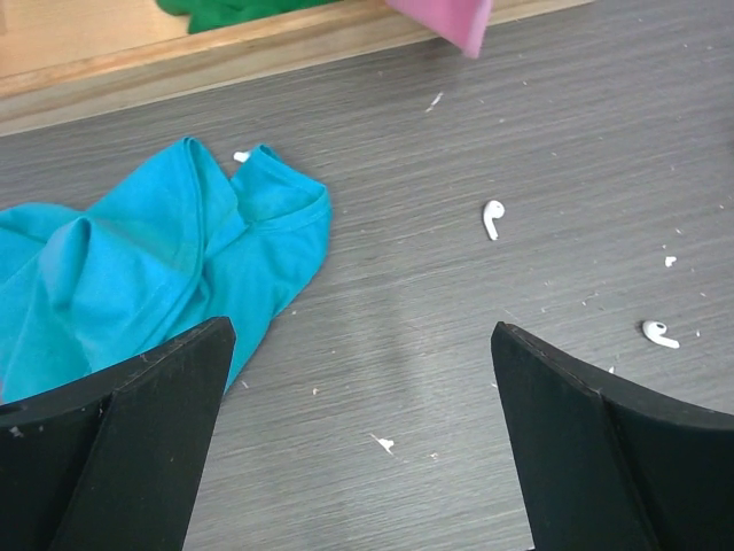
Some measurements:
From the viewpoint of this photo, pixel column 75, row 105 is 37.7cm away.
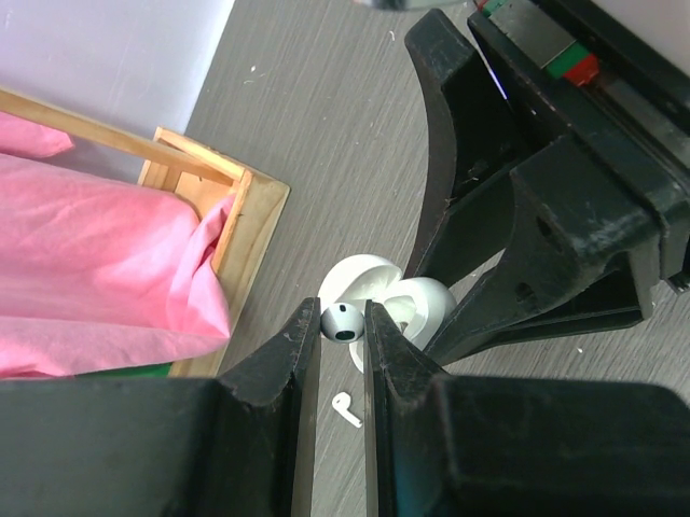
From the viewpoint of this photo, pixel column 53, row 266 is 41.3cm away.
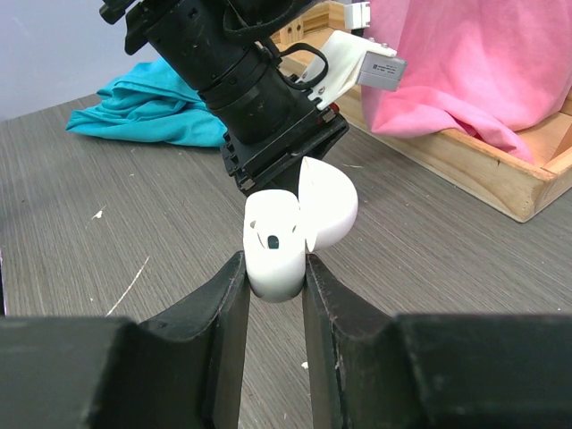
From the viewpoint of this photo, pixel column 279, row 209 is 12.7cm away.
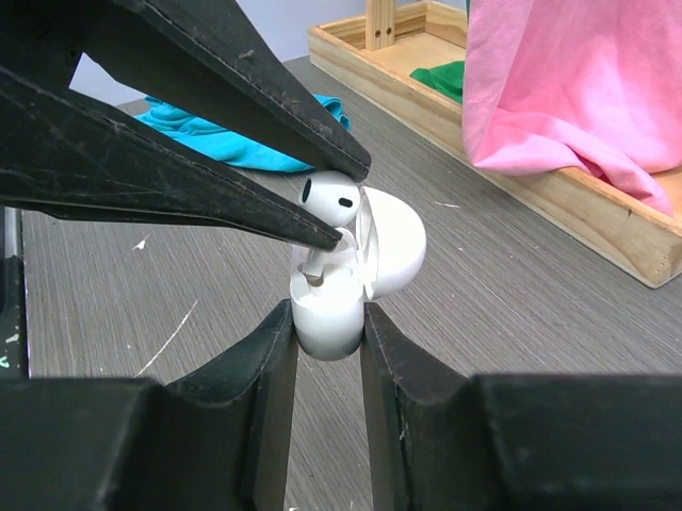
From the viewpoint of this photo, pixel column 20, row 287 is 35.4cm away.
